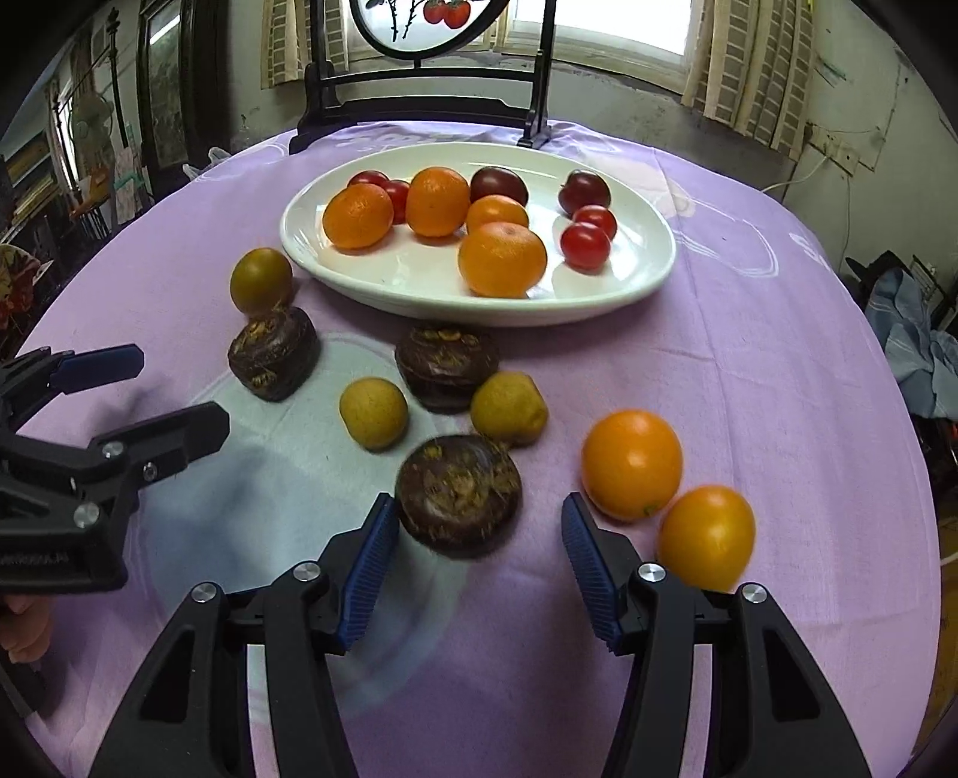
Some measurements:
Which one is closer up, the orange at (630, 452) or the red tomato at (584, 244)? orange
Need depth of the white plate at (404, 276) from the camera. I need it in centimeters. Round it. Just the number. 19
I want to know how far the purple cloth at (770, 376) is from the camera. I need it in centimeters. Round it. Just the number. 17
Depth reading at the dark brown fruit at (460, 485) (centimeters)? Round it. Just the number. 11
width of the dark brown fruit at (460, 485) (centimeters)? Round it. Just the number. 4
